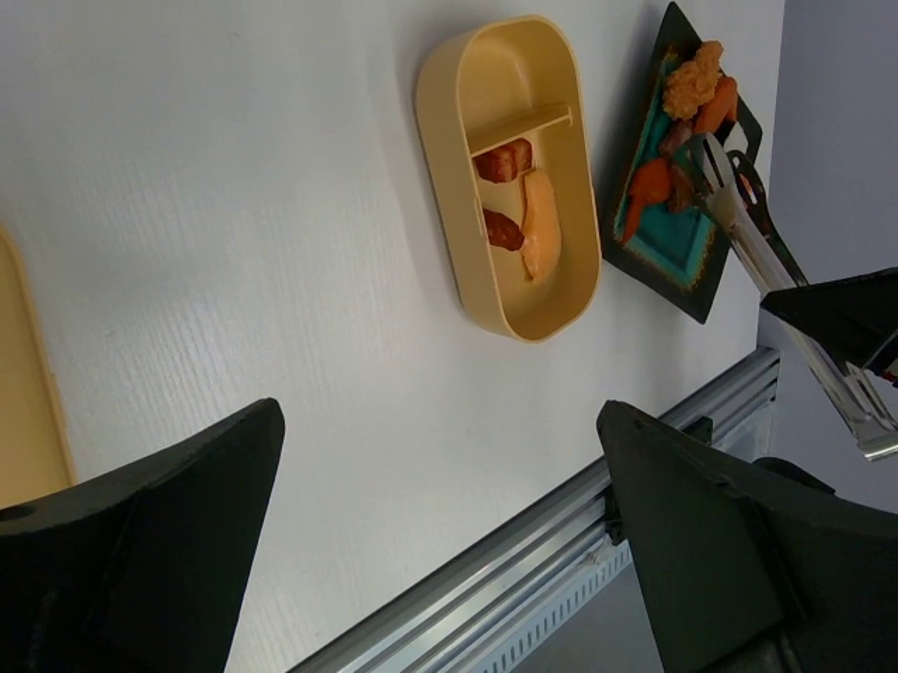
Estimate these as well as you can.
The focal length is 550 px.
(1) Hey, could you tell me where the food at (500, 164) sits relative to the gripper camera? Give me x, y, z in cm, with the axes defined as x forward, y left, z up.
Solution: 33.2, -3.0, 10.8
